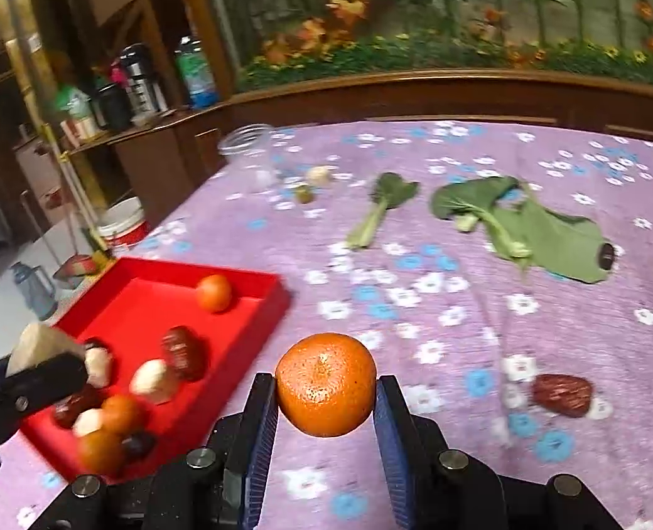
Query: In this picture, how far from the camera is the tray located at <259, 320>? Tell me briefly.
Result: Its depth is about 0.294 meters.
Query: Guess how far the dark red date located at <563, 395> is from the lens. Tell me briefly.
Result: Looks like 0.193 meters.
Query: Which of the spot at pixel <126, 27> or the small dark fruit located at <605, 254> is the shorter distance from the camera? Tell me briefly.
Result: The small dark fruit located at <605, 254> is closest.
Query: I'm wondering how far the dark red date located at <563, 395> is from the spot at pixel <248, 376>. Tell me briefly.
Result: My estimate is 0.224 meters.
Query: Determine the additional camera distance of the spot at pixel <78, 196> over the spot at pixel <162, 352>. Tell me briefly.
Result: I'd say 1.548 meters.
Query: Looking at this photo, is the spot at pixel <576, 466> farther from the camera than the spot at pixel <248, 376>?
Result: no
